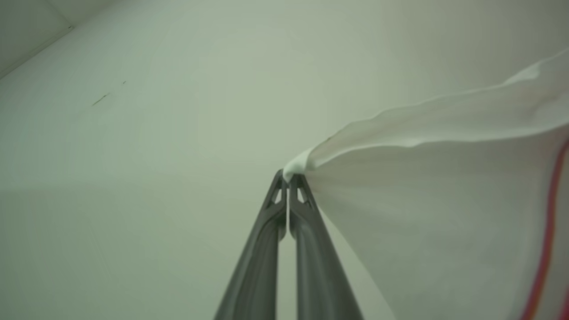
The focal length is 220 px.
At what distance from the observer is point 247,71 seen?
0.544m

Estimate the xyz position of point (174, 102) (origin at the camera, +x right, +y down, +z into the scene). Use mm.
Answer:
(-280, -169, 541)

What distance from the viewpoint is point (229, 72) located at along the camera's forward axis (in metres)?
0.551

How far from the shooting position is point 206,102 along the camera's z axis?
531mm

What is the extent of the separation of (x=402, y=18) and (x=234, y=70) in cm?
45.0

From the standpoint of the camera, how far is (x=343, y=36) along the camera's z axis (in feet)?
1.771

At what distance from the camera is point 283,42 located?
1.836 feet

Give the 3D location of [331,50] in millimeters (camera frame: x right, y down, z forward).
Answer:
(116, -298, 534)

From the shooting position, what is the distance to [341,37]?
540 mm

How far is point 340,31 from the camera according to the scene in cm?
54.5

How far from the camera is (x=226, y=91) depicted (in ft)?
1.745

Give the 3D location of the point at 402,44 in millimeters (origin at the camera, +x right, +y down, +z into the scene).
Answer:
(293, -311, 524)

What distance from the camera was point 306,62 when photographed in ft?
1.753
